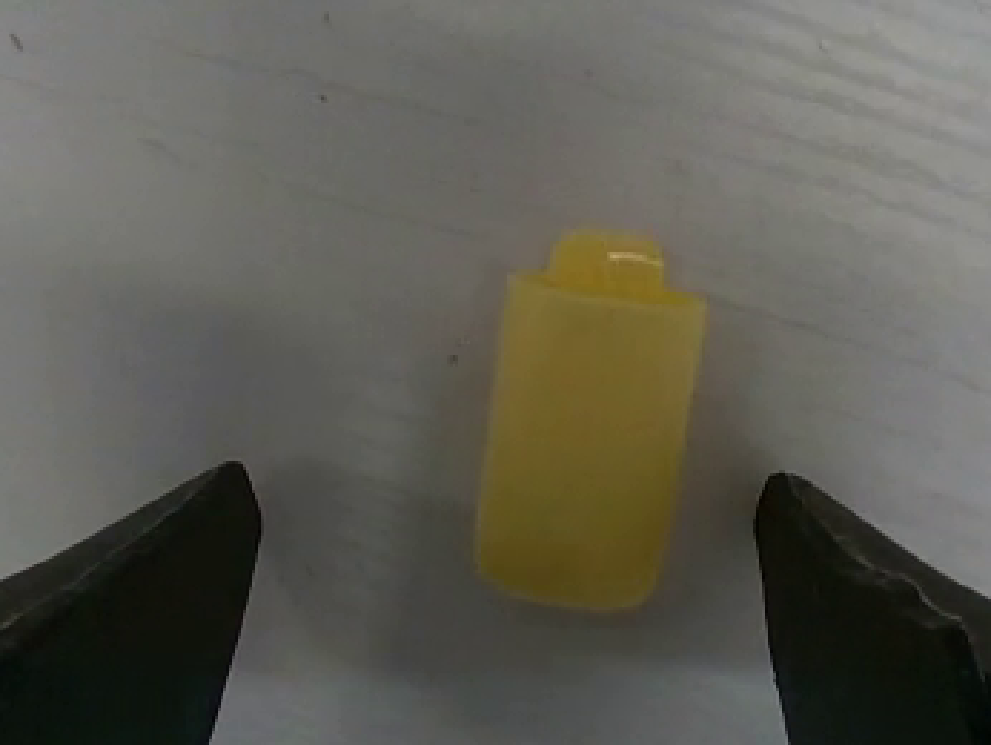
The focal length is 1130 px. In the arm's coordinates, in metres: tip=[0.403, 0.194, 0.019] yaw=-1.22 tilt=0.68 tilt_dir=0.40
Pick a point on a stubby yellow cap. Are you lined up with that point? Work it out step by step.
Stubby yellow cap: at (597, 342)
Where the gripper would land if it went straight down: (503, 497)
Offset right in the image ~ 0.012 m
Offset up in the image ~ 0.024 m
Image right, in the arm's axes = (cos(yaw), sin(yaw)) = (cos(-1.22), sin(-1.22)) = (0.344, -0.939)
Image up, in the arm's axes = (-sin(yaw), cos(yaw)) = (0.939, 0.344)
Move = offset right * image right + offset up * image up = 0.012 * (0.344, -0.939) + 0.024 * (0.939, 0.344) = (0.027, -0.003) m
Goal = tip + move = (0.403, 0.194) + (0.027, -0.003) = (0.430, 0.191) m
Distance to move = sqrt(0.027**2 + (-0.003)**2) = 0.027 m
Lined up (within 0.02 m)? 0.027 >= 0.02, so no
